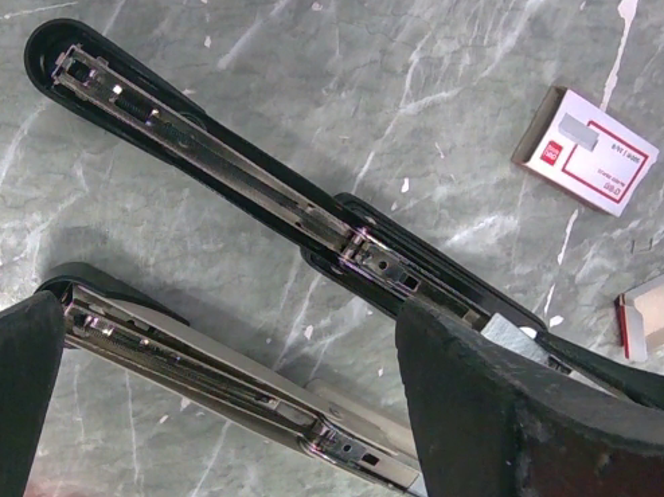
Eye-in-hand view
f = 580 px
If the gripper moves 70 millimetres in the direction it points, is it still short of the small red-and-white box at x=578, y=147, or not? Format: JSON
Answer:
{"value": true}
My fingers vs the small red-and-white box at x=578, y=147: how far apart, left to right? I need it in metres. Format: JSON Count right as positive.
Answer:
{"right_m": 0.159}
